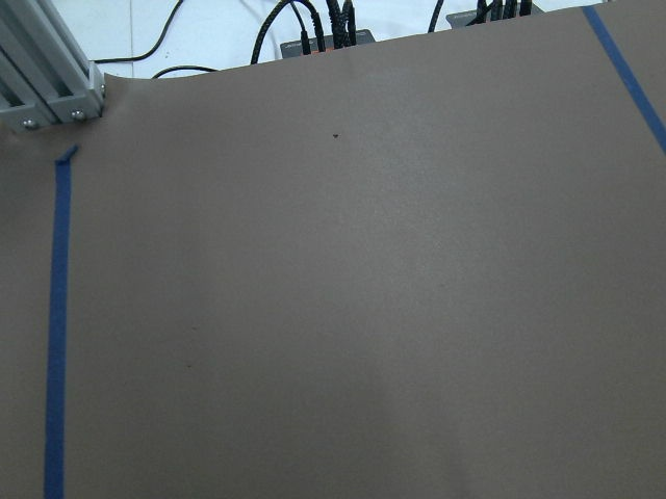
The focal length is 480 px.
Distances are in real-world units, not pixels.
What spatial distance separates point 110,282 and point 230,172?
102mm

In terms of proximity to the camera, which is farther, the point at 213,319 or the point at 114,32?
the point at 114,32

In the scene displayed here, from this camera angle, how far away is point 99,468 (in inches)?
9.65

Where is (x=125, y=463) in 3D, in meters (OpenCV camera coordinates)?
(-0.107, 0.111, 0.246)

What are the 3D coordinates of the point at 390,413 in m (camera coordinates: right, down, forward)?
(0.030, 0.087, 0.254)

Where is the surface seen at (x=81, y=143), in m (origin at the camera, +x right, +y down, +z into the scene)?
(-0.175, -0.072, 0.332)

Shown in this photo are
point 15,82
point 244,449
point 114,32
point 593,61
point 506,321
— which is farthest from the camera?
point 114,32

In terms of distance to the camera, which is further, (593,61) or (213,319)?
(593,61)

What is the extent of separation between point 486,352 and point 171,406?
0.571 feet

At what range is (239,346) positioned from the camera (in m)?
0.272

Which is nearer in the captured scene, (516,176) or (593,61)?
(516,176)

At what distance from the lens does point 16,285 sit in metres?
0.290

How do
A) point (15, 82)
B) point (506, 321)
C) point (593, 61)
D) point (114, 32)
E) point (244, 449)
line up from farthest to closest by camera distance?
point (114, 32)
point (593, 61)
point (15, 82)
point (506, 321)
point (244, 449)

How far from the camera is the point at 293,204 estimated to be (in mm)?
310

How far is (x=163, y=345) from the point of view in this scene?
0.273 m

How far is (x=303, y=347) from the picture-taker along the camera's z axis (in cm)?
27.0

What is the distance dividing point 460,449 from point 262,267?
149 millimetres

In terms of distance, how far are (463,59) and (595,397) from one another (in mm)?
246

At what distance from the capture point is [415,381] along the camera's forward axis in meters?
0.261

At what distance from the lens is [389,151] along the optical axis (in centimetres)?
32.5

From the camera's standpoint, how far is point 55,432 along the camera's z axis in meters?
0.254

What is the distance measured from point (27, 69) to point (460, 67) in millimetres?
288

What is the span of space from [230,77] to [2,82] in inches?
5.66
